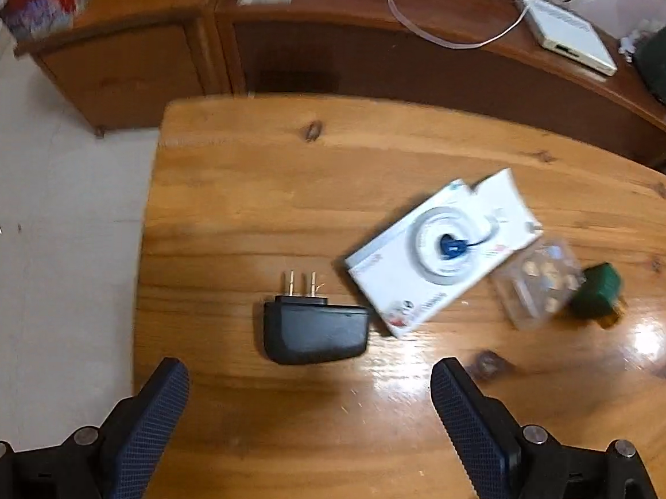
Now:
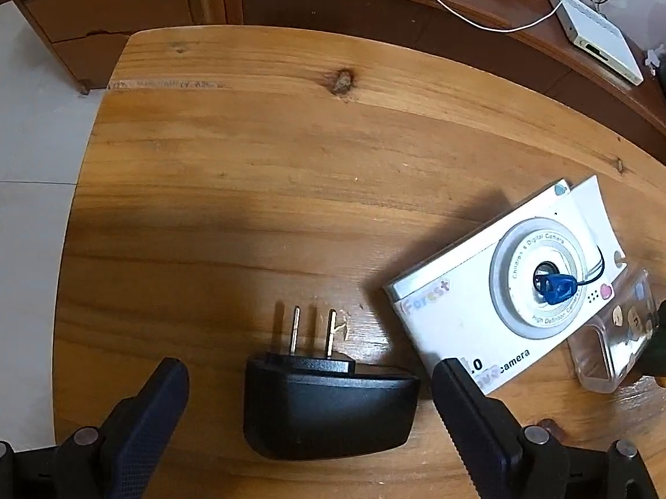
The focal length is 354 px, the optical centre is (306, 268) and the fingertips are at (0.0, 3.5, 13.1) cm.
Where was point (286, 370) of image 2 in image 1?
[283, 303]
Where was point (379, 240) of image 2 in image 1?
[342, 232]
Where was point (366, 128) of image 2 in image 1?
[331, 160]
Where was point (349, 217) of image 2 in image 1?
[323, 219]
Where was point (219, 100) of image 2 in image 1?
[234, 151]
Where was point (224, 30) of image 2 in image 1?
[232, 101]
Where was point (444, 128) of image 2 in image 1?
[385, 154]
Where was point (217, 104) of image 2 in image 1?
[233, 154]
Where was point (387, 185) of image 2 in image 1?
[347, 197]
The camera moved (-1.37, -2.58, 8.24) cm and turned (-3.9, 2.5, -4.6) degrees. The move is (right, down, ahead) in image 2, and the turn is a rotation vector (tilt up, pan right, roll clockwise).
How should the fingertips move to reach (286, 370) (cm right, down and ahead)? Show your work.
In image 1: (283, 303)
Lens distortion: small
With the camera's turn undone = (283, 303) rotated by (3.9, -2.5, 4.6) degrees = (266, 276)
Shift in y = 276 - 370 = -94 px
Pixels from centre = 276 - 268 = 8 px
Depth = (focal length · move down - pixels from centre · move ahead) / shift = (354 · (-2.58) - 8 · 8.24) / (-94) = (-913.32 - 65.92) / (-94) = -979.24 / (-94) = 10.4 cm
Right of the camera = (x - centre x) · depth / focal length = (286 - 306) · 10.4 / 354 = -0.6 cm
Down from the camera = (y - centre y) · depth / focal length = (370 - 268) · 10.4 / 354 = 3.0 cm
Offset = (right, down, depth) - fingertips = (-0.6, 3.0, 10.4) - (0.0, 3.5, 13.1) = (-0.6, -0.5, -2.7) cm
Would the fingertips close on that exact spot? maybe
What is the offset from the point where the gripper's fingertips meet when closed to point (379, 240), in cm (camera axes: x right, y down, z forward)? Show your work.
In image 1: (342, 232)
Lens distortion: small
With the camera's turn undone = (342, 232) rotated by (3.9, -2.5, 4.6) degrees = (330, 210)
Shift in x = 330 - 379 = -49 px
Pixels from centre = 330 - 306 = 24 px
Depth = (focal length · move right - pixels from centre · move ahead) / shift = (354 · (-1.37) - 24 · 8.24) / (-49) = (-484.98 - 197.76) / (-49) = -682.74 / (-49) = 13.9 cm
Right of the camera = (x - centre x) · depth / focal length = (379 - 306) · 13.9 / 354 = 2.9 cm
Down from the camera = (y - centre y) · depth / focal length = (240 - 268) · 13.9 / 354 = -1.1 cm
Offset = (right, down, depth) - fingertips = (2.9, -1.1, 13.9) - (0.0, 3.5, 13.1) = (2.9, -4.6, 0.8) cm
Would the fingertips close on that exact spot? no
